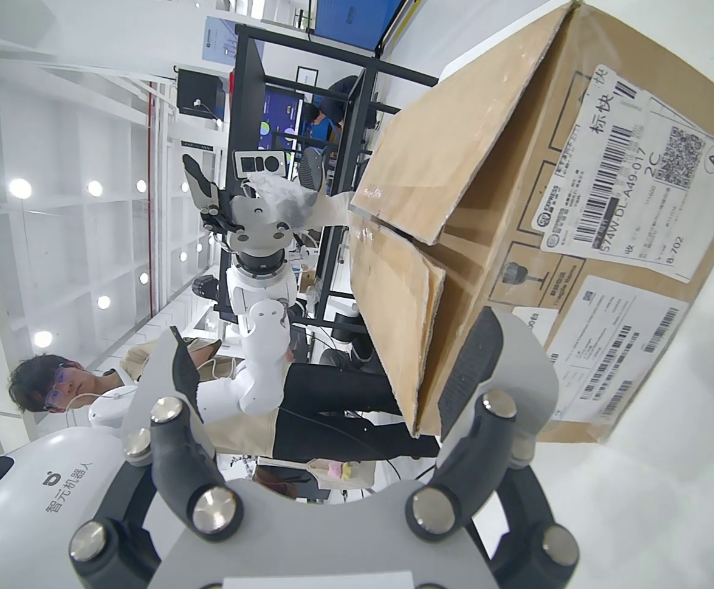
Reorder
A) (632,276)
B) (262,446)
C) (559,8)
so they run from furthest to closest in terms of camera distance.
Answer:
1. (262,446)
2. (632,276)
3. (559,8)

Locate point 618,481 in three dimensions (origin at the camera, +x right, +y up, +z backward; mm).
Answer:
(195, -139, -209)

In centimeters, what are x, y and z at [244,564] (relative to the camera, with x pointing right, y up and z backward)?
(-2.0, -4.8, -4.9)

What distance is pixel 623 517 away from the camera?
199mm

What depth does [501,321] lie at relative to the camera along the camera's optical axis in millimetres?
90

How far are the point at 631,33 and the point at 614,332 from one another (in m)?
0.16

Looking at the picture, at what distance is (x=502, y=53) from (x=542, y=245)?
0.10 meters

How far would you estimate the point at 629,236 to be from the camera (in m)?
0.16

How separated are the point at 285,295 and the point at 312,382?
0.66m

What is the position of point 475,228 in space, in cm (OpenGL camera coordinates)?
(6.8, 3.6, -16.7)

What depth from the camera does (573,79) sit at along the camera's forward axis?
0.12 meters

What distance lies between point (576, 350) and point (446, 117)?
17.2cm

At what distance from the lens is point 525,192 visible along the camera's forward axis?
0.14 metres

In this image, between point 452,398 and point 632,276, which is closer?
point 452,398

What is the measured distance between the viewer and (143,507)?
65mm

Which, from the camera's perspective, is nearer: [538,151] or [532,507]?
[532,507]

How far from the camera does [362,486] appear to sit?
129.0cm

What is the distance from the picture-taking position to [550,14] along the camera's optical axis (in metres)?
0.12

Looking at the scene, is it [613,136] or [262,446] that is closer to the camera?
[613,136]

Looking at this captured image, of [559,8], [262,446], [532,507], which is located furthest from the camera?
[262,446]

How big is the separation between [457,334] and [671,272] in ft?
0.46

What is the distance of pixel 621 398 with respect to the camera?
8.29 inches

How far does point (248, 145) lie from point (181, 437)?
3.358ft
